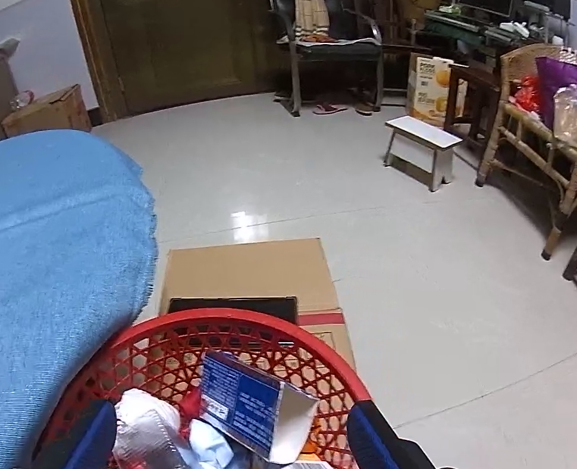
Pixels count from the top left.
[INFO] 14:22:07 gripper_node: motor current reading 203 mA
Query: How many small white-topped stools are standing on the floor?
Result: There is one small white-topped stool.
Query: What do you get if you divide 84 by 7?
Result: Dividing 84 by 7 gives 12.
Query: Find the depth of the flattened cardboard sheet at 245,271.
Result: 19.3 inches.
Query: By what amount is the spot at pixel 206,61 deeper than the blue carton at 245,406?
Result: 83.7 inches.
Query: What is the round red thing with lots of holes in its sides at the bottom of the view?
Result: It is a red plastic basket with some discarded items in it.
Query: Estimate the distance that separates the flattened cardboard sheet at 245,271 and the spot at pixel 348,114.
Result: 76.0 inches.
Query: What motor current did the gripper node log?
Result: The gripper node logged a motor current of 203 mA.
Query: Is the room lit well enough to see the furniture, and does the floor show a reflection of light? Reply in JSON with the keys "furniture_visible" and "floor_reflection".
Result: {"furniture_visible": true, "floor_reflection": true}
